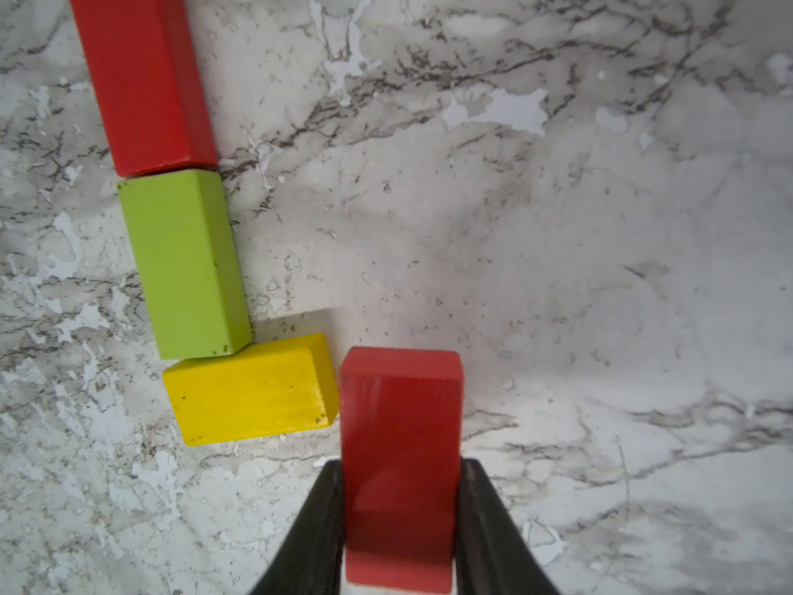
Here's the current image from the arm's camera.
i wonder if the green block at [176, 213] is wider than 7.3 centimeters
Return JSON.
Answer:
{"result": false}
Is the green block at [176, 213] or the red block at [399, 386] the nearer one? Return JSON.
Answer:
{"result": "red block"}
